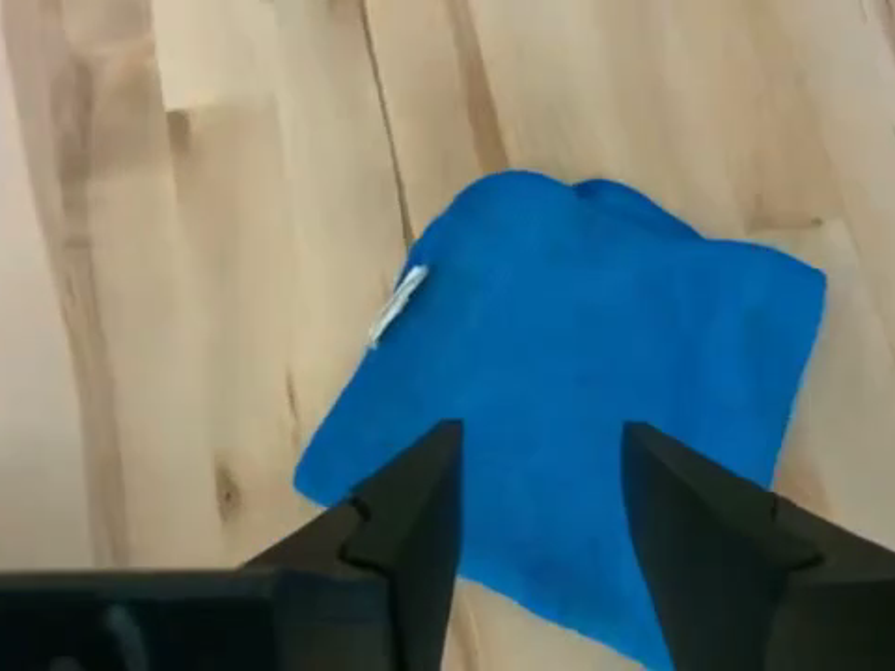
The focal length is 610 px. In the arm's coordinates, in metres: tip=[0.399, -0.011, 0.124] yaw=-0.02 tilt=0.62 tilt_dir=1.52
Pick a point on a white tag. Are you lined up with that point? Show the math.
White tag: pixel (398, 304)
Spot straight below the gripper: (512, 478)
Error right in the picture ≈ -0.041 m
Error up in the picture ≈ 0.061 m
Picture right, in the arm's axes = (cos(yaw), sin(yaw)) = (cos(-0.02), sin(-0.02)) = (1.000, -0.020)
Picture up, in the arm's axes = (-sin(yaw), cos(yaw)) = (0.020, 1.000)
Move = error right × picture right + error up × picture up = -0.041 × (1.000, -0.020) + 0.061 × (0.020, 1.000) = (-0.040, 0.062) m
Goal = tip + move = (0.399, -0.011) + (-0.040, 0.062) = (0.359, 0.051) m
Distance to move = √((-0.040)² + 0.062²) = 0.074 m
Lined up (within 0.02 m)? 0.074 ≥ 0.02, so no
